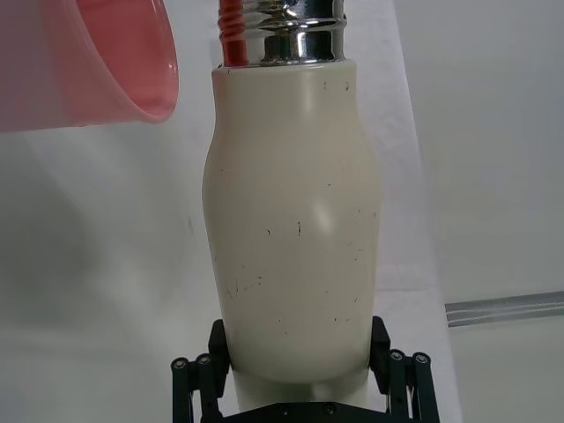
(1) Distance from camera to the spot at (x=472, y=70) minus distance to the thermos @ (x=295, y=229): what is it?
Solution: 55.2 cm
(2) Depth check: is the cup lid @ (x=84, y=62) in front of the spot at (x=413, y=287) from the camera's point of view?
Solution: yep
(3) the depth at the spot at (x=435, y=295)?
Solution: 51.4 cm
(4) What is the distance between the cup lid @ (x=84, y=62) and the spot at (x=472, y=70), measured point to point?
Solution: 75.6 cm
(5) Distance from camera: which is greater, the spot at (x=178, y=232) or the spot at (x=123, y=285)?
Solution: the spot at (x=178, y=232)
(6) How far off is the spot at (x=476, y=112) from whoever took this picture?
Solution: 67.0 cm
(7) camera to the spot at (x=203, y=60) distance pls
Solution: 45.8 cm
